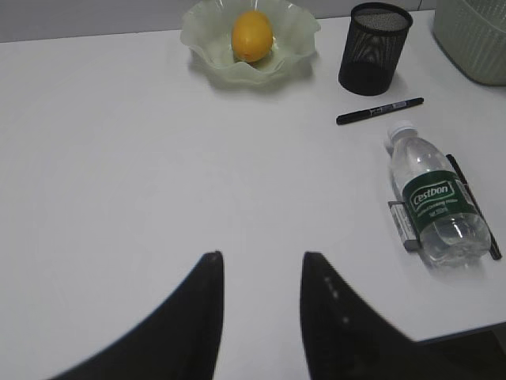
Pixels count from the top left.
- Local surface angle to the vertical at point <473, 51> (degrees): 5
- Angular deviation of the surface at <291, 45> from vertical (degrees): 34
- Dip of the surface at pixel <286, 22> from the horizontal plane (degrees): 60
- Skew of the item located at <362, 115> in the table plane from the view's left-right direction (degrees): 20
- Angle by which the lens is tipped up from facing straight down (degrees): 39
